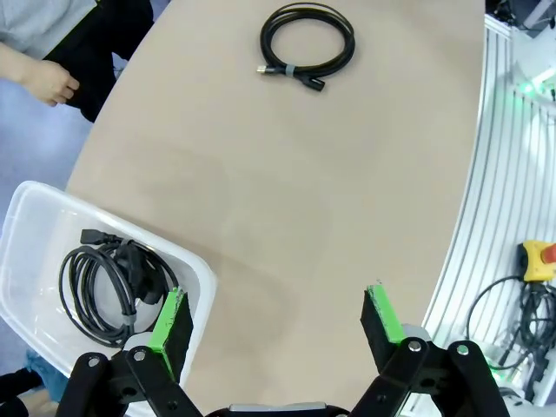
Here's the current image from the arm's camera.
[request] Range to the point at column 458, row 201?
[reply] Around 406 mm.
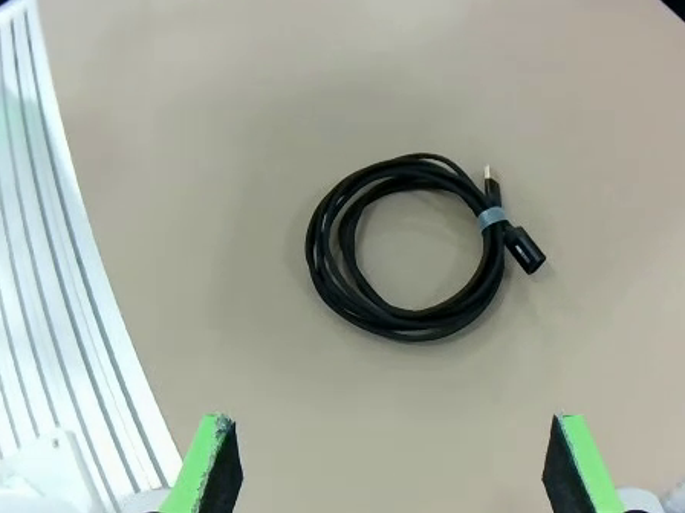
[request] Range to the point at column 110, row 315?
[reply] Around 553 mm.
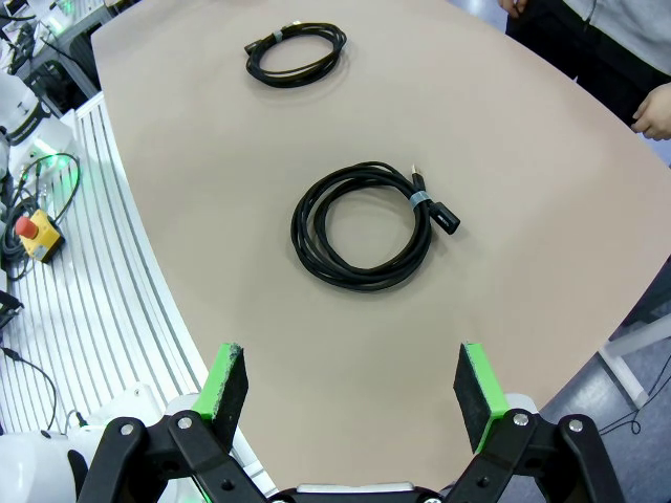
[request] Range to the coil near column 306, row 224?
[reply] Around 386 mm.
